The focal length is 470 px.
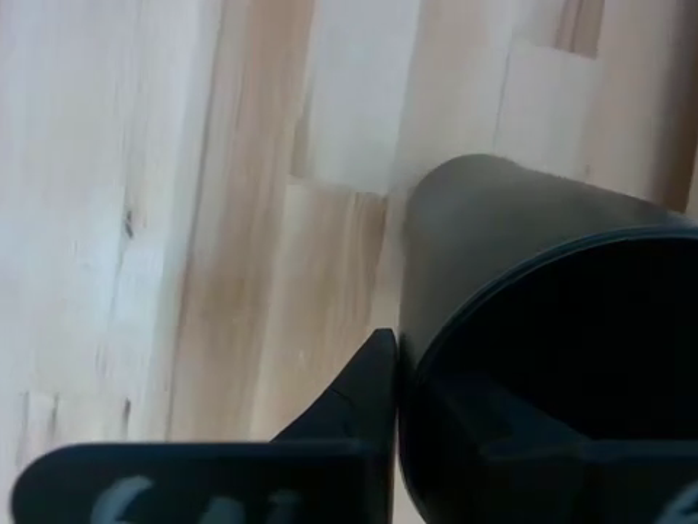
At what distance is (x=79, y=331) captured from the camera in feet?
0.60

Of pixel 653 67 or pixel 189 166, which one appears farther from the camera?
pixel 653 67

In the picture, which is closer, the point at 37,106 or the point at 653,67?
the point at 37,106

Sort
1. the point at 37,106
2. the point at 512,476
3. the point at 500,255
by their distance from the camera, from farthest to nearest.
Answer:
the point at 37,106 → the point at 500,255 → the point at 512,476

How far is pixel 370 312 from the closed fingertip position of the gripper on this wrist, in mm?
94

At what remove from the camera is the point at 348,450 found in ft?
0.12

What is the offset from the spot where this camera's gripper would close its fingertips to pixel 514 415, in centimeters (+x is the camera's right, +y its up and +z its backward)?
(1.2, -0.1, 4.5)

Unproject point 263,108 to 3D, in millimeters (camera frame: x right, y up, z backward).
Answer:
(-34, 62, -191)

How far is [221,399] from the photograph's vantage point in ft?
0.64

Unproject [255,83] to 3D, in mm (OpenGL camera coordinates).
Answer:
(-38, 71, -190)

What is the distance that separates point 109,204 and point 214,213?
3.9 cm

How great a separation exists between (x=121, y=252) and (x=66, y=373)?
5.2 cm

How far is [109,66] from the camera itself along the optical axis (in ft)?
0.59

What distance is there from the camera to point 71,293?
0.18 meters

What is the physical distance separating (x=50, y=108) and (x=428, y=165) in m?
0.15

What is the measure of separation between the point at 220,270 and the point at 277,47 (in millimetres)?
93

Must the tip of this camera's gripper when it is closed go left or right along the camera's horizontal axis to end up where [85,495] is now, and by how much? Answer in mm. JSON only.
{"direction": "left", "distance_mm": 32}

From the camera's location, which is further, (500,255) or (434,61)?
(434,61)

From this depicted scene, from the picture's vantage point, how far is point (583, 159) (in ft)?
0.71

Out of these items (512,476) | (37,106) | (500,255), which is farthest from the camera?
(37,106)

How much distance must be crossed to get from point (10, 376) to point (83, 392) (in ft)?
0.09

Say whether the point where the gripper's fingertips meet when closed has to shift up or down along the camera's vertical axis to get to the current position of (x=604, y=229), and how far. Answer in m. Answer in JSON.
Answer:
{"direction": "up", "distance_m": 0.025}

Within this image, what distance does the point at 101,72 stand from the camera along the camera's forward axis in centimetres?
17.9

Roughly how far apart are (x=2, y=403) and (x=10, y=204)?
76mm

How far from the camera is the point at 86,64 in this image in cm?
17.8

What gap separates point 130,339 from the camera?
7.35 inches

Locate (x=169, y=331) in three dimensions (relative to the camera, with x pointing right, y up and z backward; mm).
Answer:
(-72, -28, -189)
